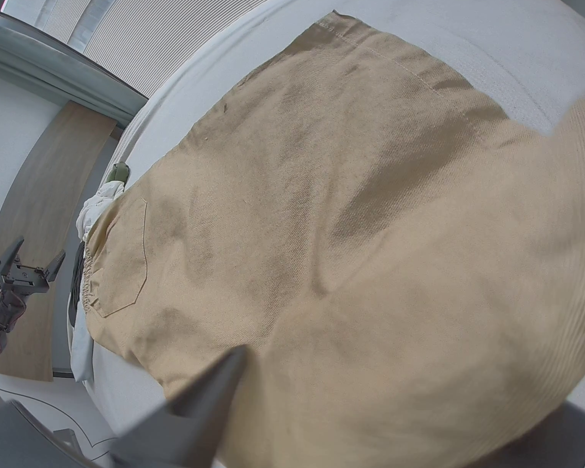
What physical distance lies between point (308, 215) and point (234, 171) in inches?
2.91

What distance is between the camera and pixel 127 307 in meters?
0.155

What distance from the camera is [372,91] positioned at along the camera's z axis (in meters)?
0.097

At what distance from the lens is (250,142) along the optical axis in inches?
5.50

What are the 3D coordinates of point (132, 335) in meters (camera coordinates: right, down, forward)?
(-0.162, 0.100, 0.148)

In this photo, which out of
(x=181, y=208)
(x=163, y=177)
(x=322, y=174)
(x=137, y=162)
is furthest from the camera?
(x=137, y=162)

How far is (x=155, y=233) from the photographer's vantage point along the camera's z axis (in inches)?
6.19

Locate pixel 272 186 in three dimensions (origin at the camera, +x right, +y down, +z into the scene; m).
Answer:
(-0.013, -0.030, 0.122)

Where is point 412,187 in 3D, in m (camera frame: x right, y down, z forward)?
(0.052, -0.021, 0.077)

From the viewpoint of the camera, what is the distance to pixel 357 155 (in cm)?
9.2

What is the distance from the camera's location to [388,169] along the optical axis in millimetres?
82

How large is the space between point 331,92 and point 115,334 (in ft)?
1.052

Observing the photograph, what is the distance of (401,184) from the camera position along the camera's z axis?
7.9cm

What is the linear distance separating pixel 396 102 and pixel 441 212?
6.3 cm

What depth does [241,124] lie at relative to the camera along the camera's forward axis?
0.149 m

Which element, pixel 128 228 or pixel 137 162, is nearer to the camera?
pixel 128 228

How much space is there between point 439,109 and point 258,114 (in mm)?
122

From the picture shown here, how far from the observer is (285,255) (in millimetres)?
109

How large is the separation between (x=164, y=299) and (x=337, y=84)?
21.1cm

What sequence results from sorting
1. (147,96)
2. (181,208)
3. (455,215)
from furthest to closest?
(147,96) → (181,208) → (455,215)

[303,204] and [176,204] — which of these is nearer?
[303,204]

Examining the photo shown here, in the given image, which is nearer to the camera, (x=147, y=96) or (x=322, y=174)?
(x=322, y=174)

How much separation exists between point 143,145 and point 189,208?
453 mm
